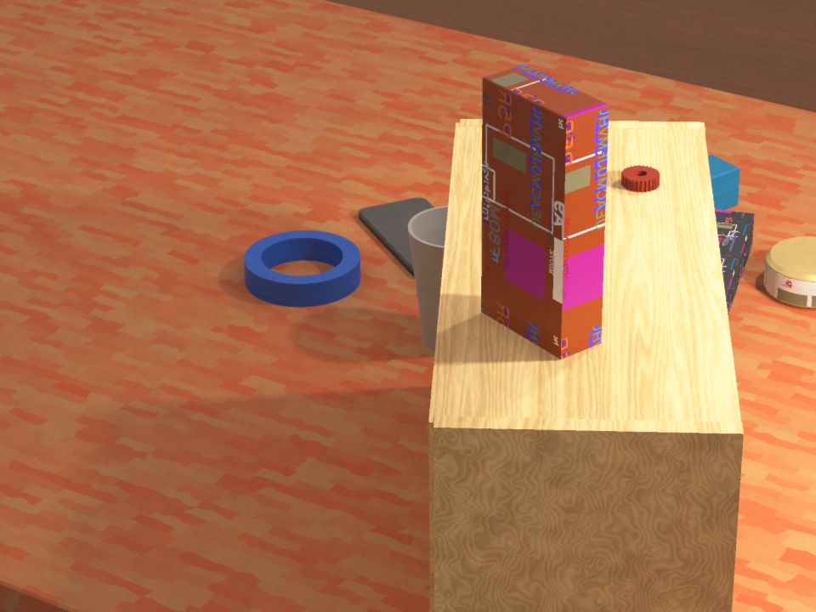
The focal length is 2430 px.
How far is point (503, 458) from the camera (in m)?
1.553
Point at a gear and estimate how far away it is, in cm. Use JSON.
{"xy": [640, 178], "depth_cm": 184.2}
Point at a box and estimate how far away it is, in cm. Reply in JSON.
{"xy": [543, 209], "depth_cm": 158.3}
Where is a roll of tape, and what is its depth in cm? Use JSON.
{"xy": [302, 286], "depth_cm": 219.6}
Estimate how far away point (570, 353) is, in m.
1.622
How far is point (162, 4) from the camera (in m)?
2.864
